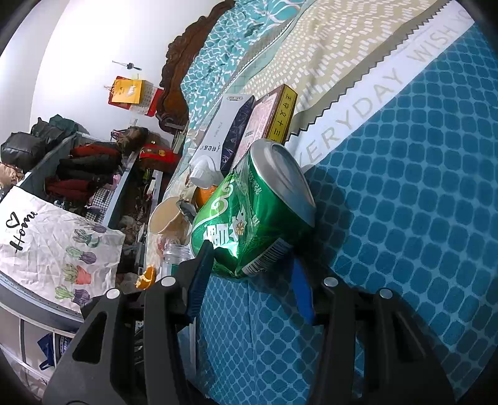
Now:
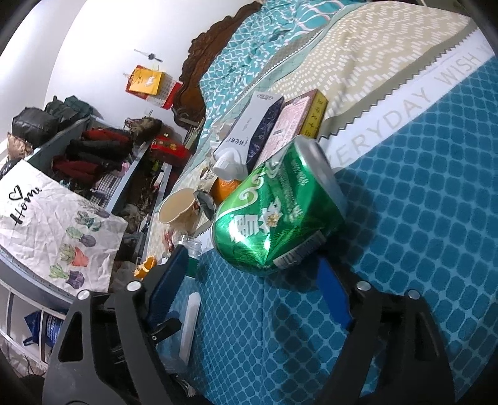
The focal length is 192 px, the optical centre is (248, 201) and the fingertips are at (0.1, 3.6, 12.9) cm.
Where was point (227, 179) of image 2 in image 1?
[205, 187]
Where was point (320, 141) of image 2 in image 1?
[289, 139]
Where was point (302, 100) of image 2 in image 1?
[270, 98]
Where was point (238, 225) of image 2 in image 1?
[210, 235]
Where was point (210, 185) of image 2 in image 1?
[191, 194]
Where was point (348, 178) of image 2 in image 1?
[318, 176]
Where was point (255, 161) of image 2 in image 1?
[230, 166]
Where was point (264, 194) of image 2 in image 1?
[233, 202]
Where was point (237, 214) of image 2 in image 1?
[209, 224]
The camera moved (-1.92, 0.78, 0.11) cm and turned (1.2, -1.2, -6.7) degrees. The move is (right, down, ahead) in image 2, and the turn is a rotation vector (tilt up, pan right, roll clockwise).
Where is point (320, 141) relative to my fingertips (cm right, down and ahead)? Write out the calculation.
Match in image 1: (289, 139)
Lens distortion: too large to triangulate
Estimated depth ≈ 16.1 cm
Right of the camera ≈ 6.5 cm
Down from the camera ≈ -5.4 cm
Offset = (right, down, depth) − fingertips = (6.5, -5.4, 16.1) − (0.1, 3.6, 12.9) = (6.4, -9.0, 3.2) cm
If I closed now, would that point be between the fingertips? no
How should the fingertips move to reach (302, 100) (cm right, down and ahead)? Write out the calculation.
Match in image 1: (270, 98)
Lens distortion: too large to triangulate
Estimated depth ≈ 18.4 cm
Right of the camera ≈ 5.9 cm
Down from the camera ≈ -11.0 cm
Offset = (right, down, depth) − fingertips = (5.9, -11.0, 18.4) − (0.1, 3.6, 12.9) = (5.8, -14.6, 5.5) cm
If I closed now, would that point be between the fingertips? no
